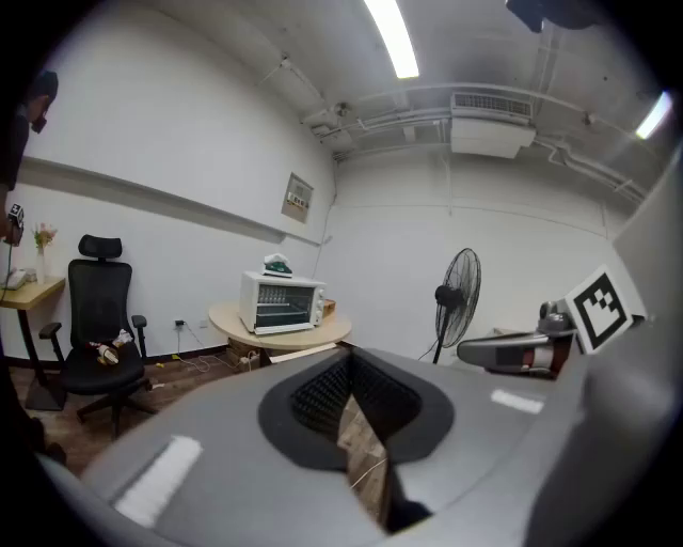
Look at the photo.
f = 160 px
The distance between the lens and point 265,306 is 0.7 m.
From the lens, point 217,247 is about 1.3 m away.
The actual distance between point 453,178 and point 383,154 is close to 1.1 m.
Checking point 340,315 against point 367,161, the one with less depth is point 340,315.
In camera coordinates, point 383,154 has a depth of 2.2 m.
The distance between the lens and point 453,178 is 1.7 m.
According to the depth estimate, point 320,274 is 2.4 m from the camera.
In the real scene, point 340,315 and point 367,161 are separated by 2.4 m, point to point.
